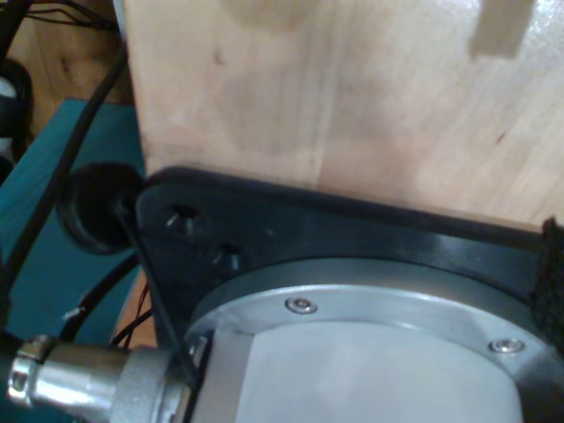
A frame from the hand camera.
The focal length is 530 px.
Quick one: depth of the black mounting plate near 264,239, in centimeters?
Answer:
I'd say 12.9 centimeters.
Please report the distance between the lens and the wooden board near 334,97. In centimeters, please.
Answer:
Somewhere near 10.1 centimeters.
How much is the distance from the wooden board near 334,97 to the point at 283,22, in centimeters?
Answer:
1.7 centimeters or so.
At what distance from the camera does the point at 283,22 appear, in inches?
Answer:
That's 3.6 inches.
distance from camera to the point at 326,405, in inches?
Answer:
About 4.9 inches from the camera.
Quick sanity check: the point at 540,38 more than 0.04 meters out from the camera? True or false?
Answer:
True
